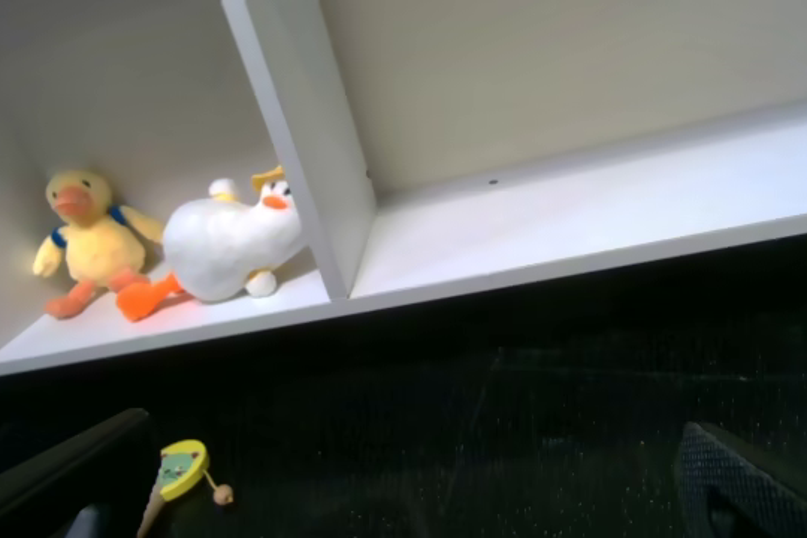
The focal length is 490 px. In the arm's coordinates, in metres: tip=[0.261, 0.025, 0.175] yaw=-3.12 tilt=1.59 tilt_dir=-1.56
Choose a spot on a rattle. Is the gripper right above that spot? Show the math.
Rattle: at (184, 467)
Spot straight below the gripper: below the picture
Offset right in the picture ≈ -0.197 m
Offset up in the picture ≈ 0.161 m
Picture right, in the arm's axes = (cos(yaw), sin(yaw)) = (cos(-3.12), sin(-3.12)) = (-1.000, -0.022)
Picture up, in the arm's axes = (-sin(yaw), cos(yaw)) = (0.022, -1.000)
Move = offset right · picture right + offset up · picture up = -0.197 · (-1.000, -0.022) + 0.161 · (0.022, -1.000) = (0.201, -0.157) m
Target = tip + move = (0.261, 0.025) + (0.201, -0.157) = (0.462, -0.132) m
Length of the move = √(0.201² + (-0.157)²) = 0.255 m
Lined up (within 0.02 m)? 0.255 ≥ 0.02, so no
